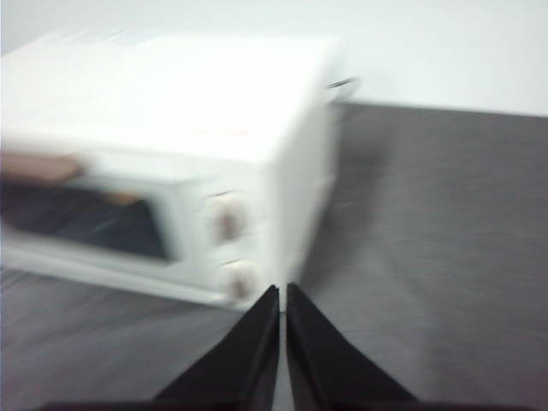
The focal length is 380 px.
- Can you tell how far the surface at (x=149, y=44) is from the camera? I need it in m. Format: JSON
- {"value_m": 0.426}
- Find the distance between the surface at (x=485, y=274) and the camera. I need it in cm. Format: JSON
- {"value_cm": 41.6}
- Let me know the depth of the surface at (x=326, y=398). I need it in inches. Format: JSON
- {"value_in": 2.6}
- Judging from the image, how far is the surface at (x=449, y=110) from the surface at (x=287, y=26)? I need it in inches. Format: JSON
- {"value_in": 12.4}
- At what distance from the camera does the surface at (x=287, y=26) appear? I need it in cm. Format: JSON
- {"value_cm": 66.1}
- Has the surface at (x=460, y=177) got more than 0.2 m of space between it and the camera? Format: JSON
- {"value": true}
